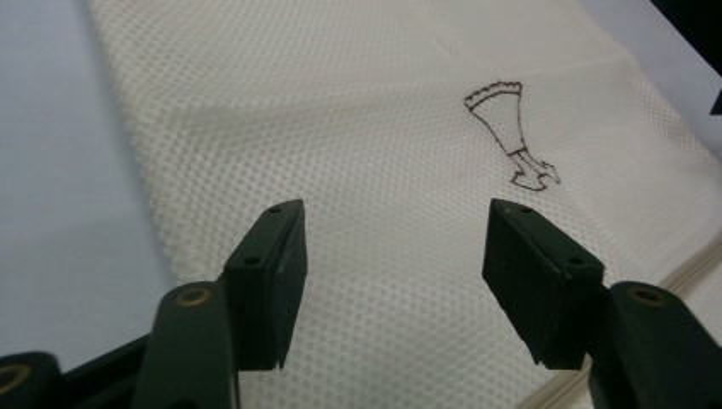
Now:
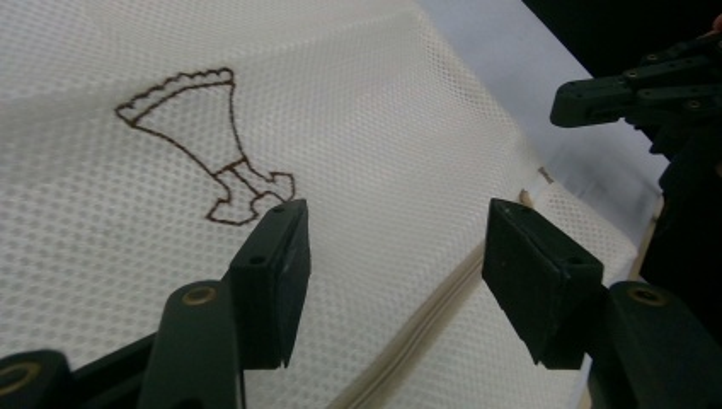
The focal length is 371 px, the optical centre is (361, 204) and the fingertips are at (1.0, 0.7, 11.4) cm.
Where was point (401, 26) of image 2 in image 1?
[620, 69]
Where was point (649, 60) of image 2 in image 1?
out of view
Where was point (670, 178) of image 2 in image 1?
out of view
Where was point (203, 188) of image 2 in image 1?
[506, 162]
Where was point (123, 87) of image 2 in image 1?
[469, 85]
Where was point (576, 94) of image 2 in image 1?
out of view
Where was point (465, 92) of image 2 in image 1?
[671, 130]
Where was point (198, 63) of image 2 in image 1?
[505, 76]
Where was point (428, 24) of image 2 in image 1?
[638, 71]
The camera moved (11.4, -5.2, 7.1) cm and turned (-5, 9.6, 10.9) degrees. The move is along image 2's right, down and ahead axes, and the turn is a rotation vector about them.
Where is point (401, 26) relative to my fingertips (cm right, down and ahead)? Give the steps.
In image 1: (620, 69)
Lens distortion: small
Without the rotation = (620, 69) rotated by (5, -9.6, -10.9) degrees = (514, 6)
Shift in x = 514 - 401 = 113 px
Pixels from centre = 514 - 361 = 153 px
Depth = (focal length × move right - pixels from centre × move ahead) / shift = (371 × 11.4 - 153 × 7.1) / 113 = (4229.4 - 1086.3) / 113 = 3143.1 / 113 = 27.8 cm
Right of the camera ≈ 3.0 cm
Down from the camera ≈ -13.5 cm
Offset = (right, down, depth) - fingertips = (3.0, -13.5, 27.8) - (1.0, 0.7, 11.4) = (2.0, -14.2, 16.4) cm
Between the fingers? no
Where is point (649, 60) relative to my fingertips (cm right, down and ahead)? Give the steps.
In image 1: out of view, so can't triangulate
Depth ≈ 22.9 cm
Right of the camera ≈ 18.0 cm
Down from the camera ≈ -9.0 cm
Offset = (right, down, depth) - fingertips = (18.0, -9.0, 22.9) - (1.0, 0.7, 11.4) = (17.0, -9.7, 11.5) cm
Between the fingers? no
